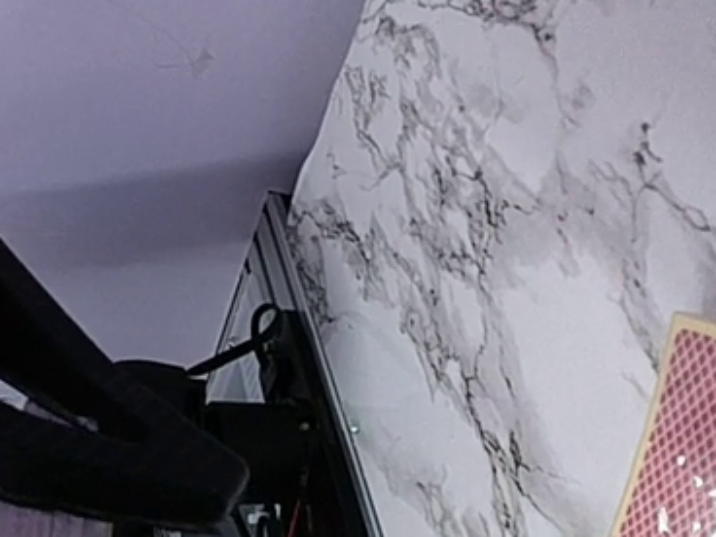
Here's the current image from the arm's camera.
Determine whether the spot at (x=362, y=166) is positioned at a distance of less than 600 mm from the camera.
Yes.
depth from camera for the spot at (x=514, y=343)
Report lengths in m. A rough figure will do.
Roughly 0.25 m.
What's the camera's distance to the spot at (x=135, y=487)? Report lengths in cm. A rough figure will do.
It's 8 cm away.
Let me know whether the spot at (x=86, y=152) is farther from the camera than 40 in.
No.
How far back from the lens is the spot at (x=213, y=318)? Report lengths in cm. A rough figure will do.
Looks like 63 cm.
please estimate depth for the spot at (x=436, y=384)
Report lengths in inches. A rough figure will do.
12 in, roughly.
